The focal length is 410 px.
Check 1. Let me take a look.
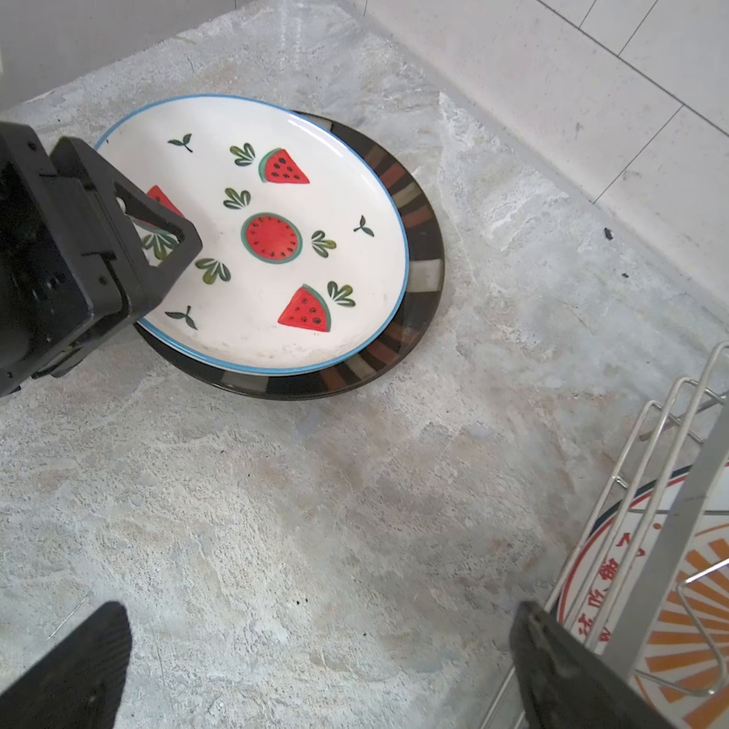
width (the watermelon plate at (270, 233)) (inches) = 1.6
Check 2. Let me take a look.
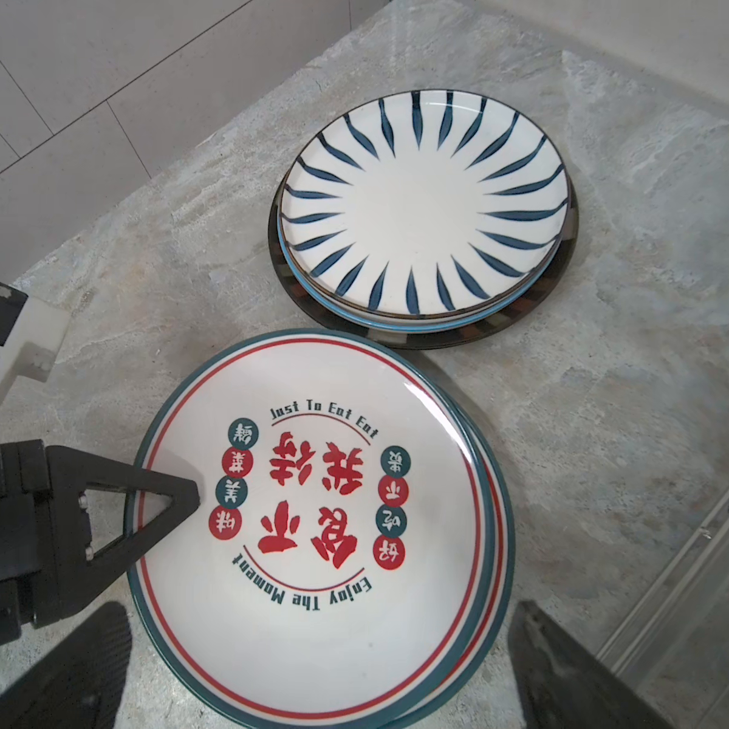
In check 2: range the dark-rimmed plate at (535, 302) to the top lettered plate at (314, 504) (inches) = 7.3
